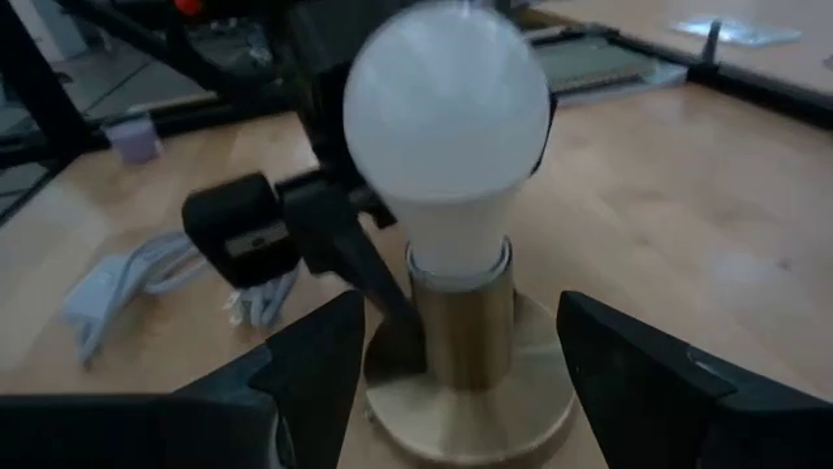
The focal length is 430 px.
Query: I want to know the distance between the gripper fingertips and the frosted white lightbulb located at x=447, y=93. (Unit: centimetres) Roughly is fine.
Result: 5
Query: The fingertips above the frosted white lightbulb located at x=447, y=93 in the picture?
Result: no
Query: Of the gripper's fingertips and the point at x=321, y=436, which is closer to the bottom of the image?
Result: the point at x=321, y=436
